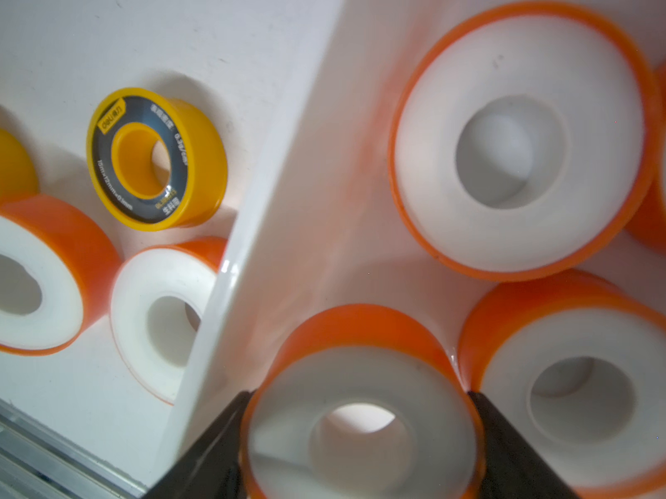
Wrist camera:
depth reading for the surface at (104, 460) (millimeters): 200
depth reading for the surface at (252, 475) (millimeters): 75
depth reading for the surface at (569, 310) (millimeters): 81
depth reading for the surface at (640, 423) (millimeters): 82
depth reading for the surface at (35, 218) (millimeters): 133
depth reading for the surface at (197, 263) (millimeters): 116
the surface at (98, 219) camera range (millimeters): 161
